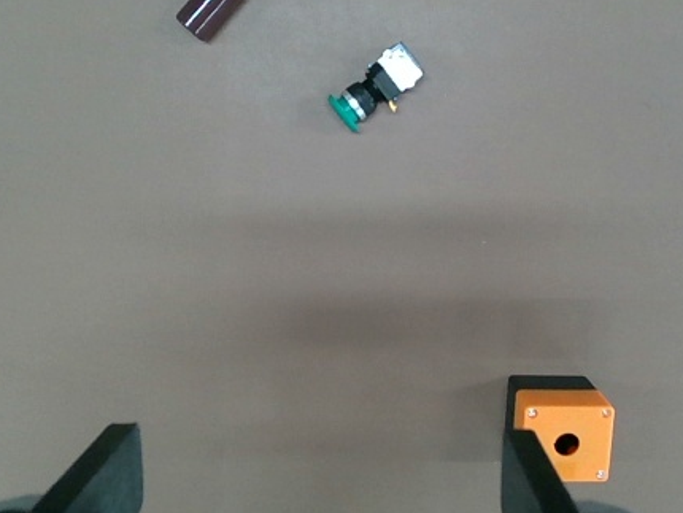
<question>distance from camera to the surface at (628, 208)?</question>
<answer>538 mm</answer>
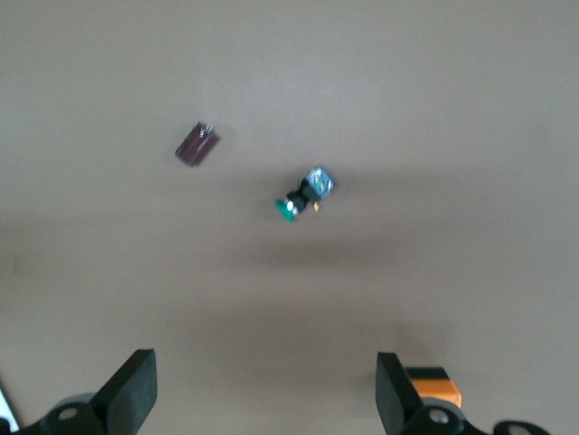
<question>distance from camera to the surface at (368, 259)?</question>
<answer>515 mm</answer>
